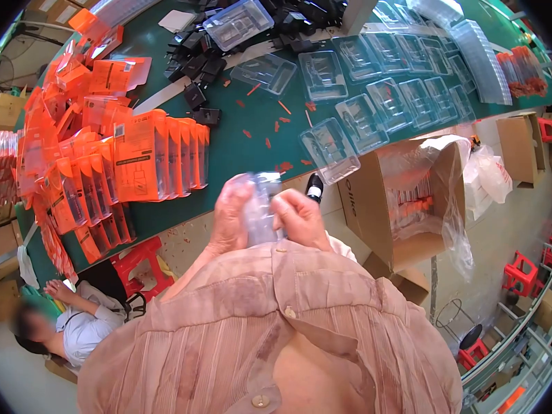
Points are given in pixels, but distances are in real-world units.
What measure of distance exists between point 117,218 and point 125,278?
2.530 feet

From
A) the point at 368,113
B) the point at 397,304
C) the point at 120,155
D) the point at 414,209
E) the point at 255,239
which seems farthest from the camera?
the point at 414,209

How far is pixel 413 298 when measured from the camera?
3.400 ft

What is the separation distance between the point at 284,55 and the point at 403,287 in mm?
1260

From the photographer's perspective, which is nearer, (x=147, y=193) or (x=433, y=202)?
(x=147, y=193)

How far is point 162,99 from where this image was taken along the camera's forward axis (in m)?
0.412

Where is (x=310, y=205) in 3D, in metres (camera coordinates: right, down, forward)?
(0.049, -0.003, 0.303)

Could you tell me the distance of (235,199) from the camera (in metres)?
0.307

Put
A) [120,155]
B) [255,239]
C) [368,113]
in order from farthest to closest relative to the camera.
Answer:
[368,113]
[255,239]
[120,155]

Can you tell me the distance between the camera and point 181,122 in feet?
1.030

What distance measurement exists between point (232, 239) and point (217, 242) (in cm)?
2.5

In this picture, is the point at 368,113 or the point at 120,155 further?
the point at 368,113

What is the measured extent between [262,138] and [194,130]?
0.487ft

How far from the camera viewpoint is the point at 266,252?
0.226 metres

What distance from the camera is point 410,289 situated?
101.9cm

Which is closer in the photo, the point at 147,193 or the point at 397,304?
the point at 397,304

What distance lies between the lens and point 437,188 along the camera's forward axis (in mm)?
749

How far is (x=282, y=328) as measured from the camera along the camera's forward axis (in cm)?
14.9

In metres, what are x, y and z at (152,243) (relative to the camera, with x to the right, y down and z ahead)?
(-0.889, 0.255, 1.326)

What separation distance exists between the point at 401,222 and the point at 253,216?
79.2 cm

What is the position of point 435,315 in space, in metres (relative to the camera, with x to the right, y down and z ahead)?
(1.573, 1.034, 1.413)

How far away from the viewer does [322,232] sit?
293mm

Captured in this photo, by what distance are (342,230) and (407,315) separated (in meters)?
1.181
